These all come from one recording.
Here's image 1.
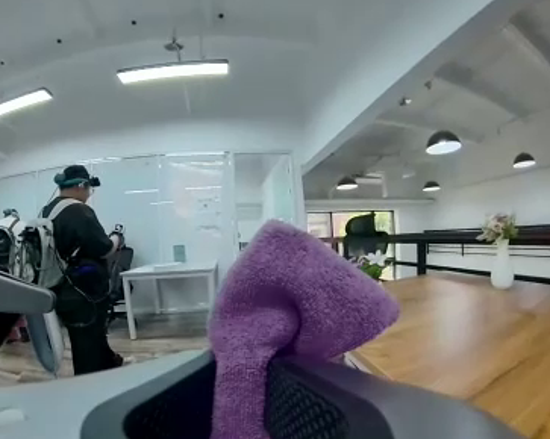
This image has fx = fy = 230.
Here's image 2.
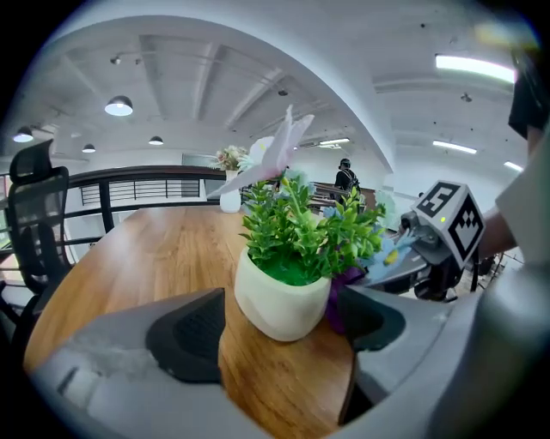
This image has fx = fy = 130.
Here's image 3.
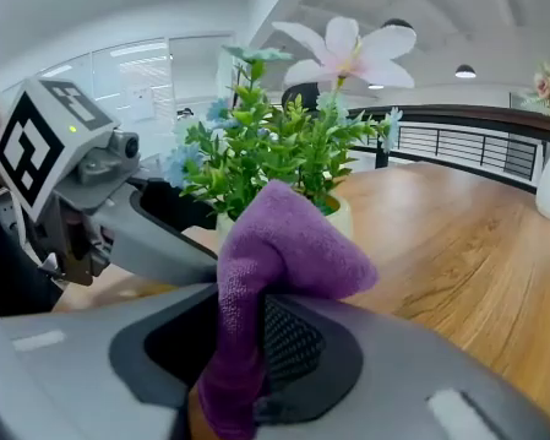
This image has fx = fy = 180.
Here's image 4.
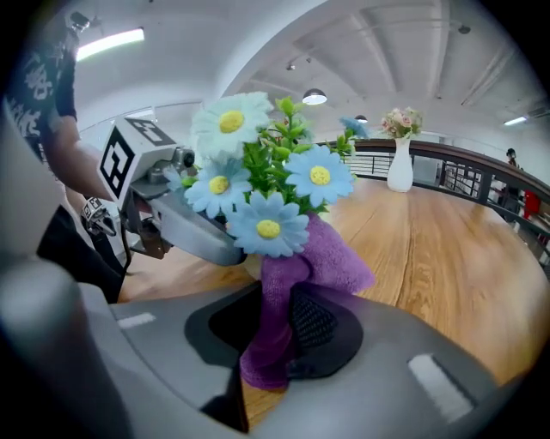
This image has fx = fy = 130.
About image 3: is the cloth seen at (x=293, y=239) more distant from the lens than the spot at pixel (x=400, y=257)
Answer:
No.
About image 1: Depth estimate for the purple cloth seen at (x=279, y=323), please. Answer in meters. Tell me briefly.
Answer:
The purple cloth seen at (x=279, y=323) sits about 0.10 meters away.
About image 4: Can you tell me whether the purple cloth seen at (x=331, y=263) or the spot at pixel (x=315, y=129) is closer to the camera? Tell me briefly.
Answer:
That's the purple cloth seen at (x=331, y=263).
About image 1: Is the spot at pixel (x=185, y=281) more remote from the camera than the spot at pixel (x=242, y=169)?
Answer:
No.
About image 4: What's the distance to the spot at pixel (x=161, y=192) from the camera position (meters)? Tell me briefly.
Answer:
Depth: 0.09 meters.
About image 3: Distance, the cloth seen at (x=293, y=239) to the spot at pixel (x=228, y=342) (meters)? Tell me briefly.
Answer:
Somewhere around 0.07 meters.
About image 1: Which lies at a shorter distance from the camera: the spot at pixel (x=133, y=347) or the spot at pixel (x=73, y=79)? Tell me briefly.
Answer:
It looks like the spot at pixel (x=133, y=347) is nearer.
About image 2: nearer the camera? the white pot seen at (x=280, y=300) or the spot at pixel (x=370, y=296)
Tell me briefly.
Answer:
It's the spot at pixel (x=370, y=296).
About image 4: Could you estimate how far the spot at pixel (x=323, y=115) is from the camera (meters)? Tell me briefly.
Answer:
Maybe 4.57 meters.
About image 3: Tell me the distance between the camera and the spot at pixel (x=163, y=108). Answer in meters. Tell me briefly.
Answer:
I'd say 1.94 meters.
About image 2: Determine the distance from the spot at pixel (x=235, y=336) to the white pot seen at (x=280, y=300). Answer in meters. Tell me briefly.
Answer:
Estimated: 0.08 meters.
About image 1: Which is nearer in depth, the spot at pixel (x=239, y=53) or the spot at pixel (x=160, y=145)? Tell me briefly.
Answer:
That's the spot at pixel (x=239, y=53).
